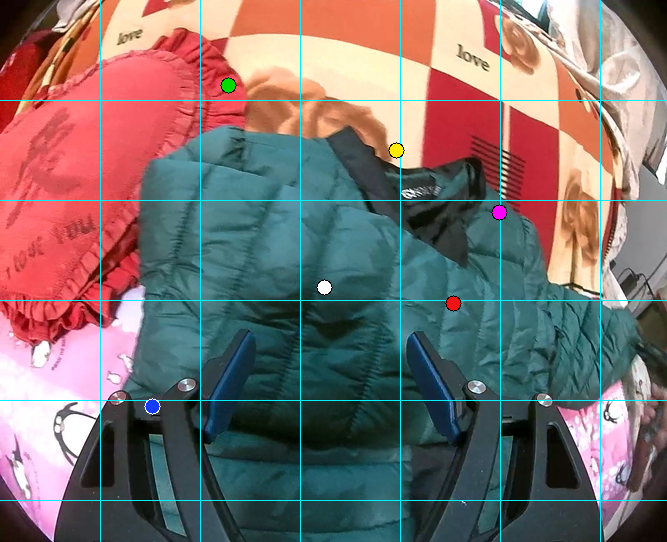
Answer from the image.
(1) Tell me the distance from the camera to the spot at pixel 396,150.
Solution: It's about 25.7 centimetres away.
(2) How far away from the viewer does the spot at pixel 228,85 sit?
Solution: 22.1 centimetres or so.
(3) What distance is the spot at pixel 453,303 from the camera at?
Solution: It's roughly 18.1 centimetres from the lens.
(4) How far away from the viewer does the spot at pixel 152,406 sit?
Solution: Looks like 6.3 centimetres.
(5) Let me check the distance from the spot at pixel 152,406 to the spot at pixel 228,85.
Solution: About 31.3 centimetres, straight-line.
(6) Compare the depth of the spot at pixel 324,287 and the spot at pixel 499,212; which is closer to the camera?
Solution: The spot at pixel 324,287 is nearer the lens.
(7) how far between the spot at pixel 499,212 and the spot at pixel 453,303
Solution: 16.0 centimetres or so.
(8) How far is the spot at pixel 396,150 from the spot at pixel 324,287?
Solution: roughly 19.3 centimetres
